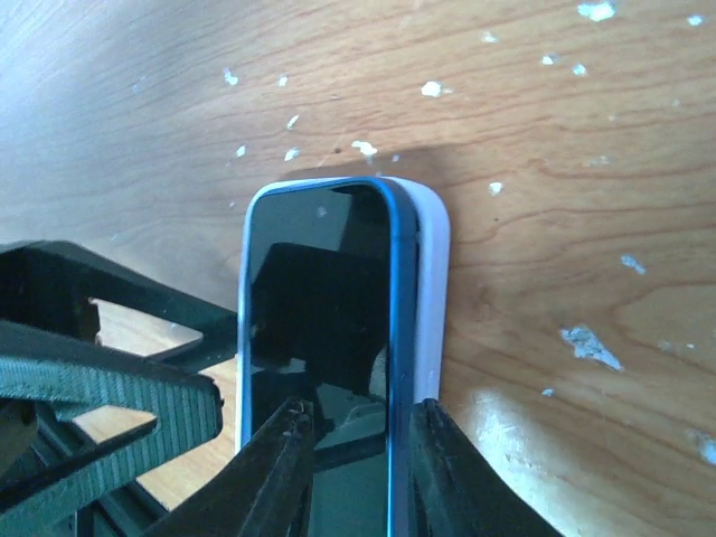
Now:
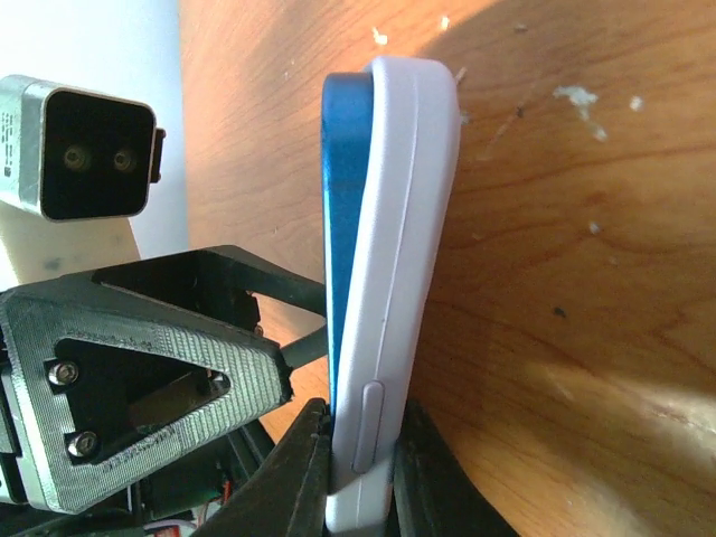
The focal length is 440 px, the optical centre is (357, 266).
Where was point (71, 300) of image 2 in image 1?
moved
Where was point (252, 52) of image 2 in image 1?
[94, 56]
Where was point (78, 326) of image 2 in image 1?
out of view
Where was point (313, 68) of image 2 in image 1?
[165, 89]
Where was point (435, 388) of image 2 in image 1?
hidden
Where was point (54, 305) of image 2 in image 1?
moved
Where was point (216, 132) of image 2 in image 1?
[39, 128]
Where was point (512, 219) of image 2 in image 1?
hidden
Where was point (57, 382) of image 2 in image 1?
out of view
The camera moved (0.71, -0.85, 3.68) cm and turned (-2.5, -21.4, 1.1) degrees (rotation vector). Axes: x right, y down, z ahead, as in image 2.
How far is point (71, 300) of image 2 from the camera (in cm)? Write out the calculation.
Same point in image 1: it moved, so can't triangulate
Estimated depth ≈ 11.7 cm
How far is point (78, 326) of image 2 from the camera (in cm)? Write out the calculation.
Same point in image 1: out of view, so can't triangulate
Estimated depth ≈ 11.6 cm
